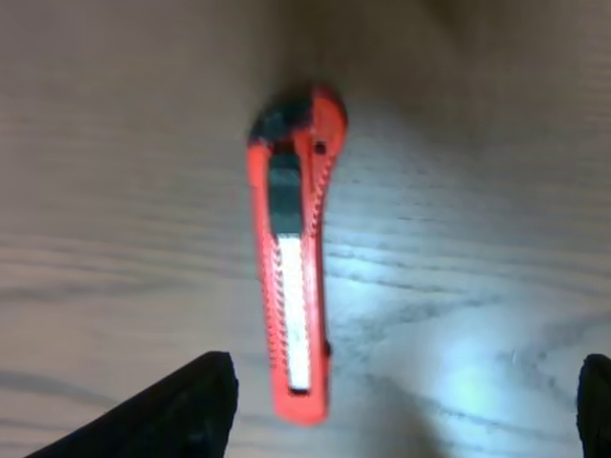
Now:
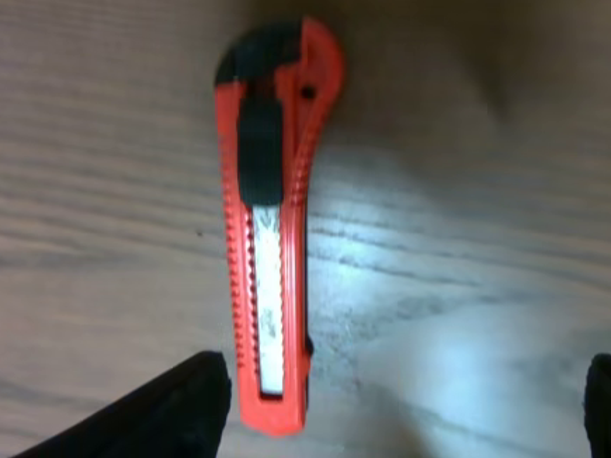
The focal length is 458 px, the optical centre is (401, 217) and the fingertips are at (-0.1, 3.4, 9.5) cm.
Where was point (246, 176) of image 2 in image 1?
[274, 214]
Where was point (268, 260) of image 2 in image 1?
[293, 280]
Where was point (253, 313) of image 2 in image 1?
[282, 323]
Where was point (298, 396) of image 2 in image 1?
[321, 391]
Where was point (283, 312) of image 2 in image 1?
[307, 321]
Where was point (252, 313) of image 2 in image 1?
[280, 323]
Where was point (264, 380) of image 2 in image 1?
[292, 378]
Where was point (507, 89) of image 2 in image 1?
[480, 135]
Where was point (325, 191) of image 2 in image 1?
[335, 223]
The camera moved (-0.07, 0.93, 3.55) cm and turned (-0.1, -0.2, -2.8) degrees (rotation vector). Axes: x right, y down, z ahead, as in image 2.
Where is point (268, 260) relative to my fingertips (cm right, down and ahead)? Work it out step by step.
Same point in image 1: (293, 280)
Lens distortion: small
With the camera's turn undone = (293, 280) rotated by (0.1, 0.2, 2.8) degrees = (292, 274)
Parallax in x = 292 - 268 = 24 px
Pixels from centre = 292 - 401 = -109 px
Depth = (focal length * move right - pixels from centre * move ahead) / parallax = (458 * (-0.07) - (-109) * 3.55) / 24 = (-32.06 - (-386.95)) / 24 = 354.89 / 24 = 14.8 cm
Right of the camera = (x - centre x) * depth / focal length = (268 - 401) * 14.8 / 458 = -4.3 cm
Down from the camera = (y - centre y) * depth / focal length = (260 - 217) * 14.8 / 458 = 1.4 cm
From the fingertips = (right, down, depth) - fingertips = (-4.3, 1.4, 14.8) - (-0.1, 3.4, 9.5) = (-4.2, -2.0, 5.3) cm
Between the fingers? no
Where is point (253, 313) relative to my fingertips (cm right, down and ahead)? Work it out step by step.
Same point in image 1: (282, 323)
Lens distortion: small
With the camera's turn undone = (282, 323) rotated by (0.1, 0.2, 2.8) degrees = (279, 316)
Parallax in x = 279 - 253 = 26 px
Pixels from centre = 279 - 401 = -122 px
Depth = (focal length * move right - pixels from centre * move ahead) / parallax = (458 * (-0.07) - (-122) * 3.55) / 26 = (-32.06 - (-433.1)) / 26 = 401.04 / 26 = 15.4 cm
Right of the camera = (x - centre x) * depth / focal length = (253 - 401) * 15.4 / 458 = -5.0 cm
Down from the camera = (y - centre y) * depth / focal length = (313 - 217) * 15.4 / 458 = 3.2 cm
From the fingertips = (right, down, depth) - fingertips = (-5.0, 3.2, 15.4) - (-0.1, 3.4, 9.5) = (-4.9, -0.2, 5.9) cm
Between the fingers? no
